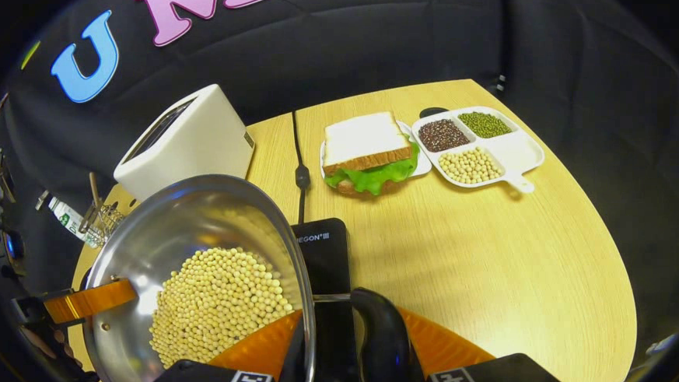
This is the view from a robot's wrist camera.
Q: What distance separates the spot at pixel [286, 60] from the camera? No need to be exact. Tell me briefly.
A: 557 millimeters from the camera.
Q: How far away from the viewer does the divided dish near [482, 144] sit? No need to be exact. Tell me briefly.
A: About 275 millimeters from the camera.
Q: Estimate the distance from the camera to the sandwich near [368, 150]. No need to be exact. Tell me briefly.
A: Depth: 282 millimeters.
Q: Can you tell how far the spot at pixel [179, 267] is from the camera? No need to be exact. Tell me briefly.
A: Maybe 257 millimeters.
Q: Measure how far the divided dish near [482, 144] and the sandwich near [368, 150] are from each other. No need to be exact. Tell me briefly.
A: Looks like 147 millimeters.
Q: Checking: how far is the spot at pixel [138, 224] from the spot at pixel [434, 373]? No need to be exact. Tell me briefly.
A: ~324 millimeters
